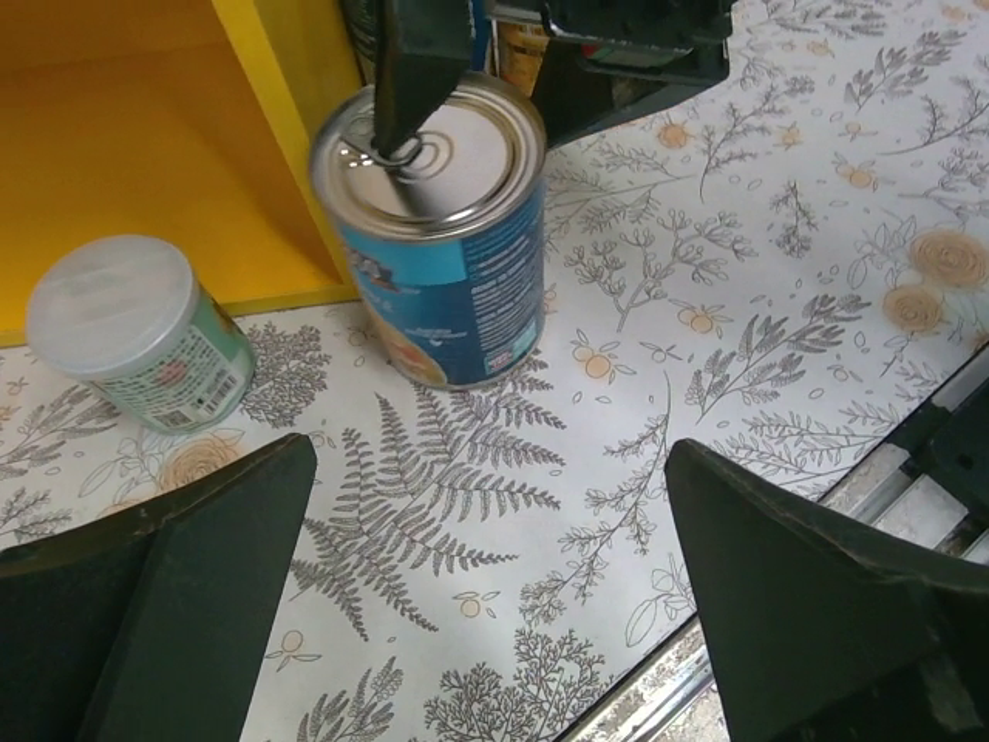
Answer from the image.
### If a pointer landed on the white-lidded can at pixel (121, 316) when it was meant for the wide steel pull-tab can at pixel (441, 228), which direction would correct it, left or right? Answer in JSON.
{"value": "right"}

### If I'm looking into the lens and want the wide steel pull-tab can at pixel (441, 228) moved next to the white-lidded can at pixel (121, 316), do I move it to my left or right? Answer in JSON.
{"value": "right"}

